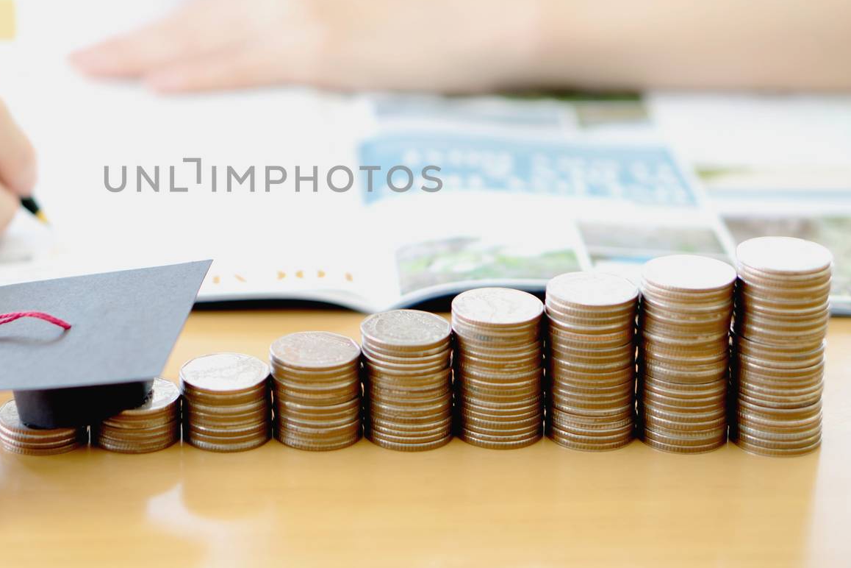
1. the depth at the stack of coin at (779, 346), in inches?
The depth is 16.0 in.
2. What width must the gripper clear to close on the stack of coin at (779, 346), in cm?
The stack of coin at (779, 346): about 2.1 cm.
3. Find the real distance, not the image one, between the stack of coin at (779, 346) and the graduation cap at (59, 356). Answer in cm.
Around 17.2 cm.
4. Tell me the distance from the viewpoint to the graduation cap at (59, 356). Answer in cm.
It's 40.4 cm away.
